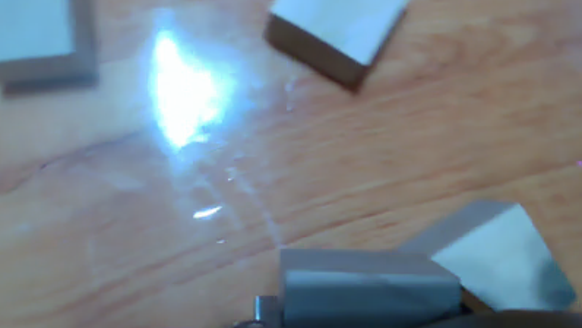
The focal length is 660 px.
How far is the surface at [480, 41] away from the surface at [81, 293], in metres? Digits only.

0.235

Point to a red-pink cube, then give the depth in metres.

not found

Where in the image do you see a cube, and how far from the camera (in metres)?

[366, 281], 0.182 meters

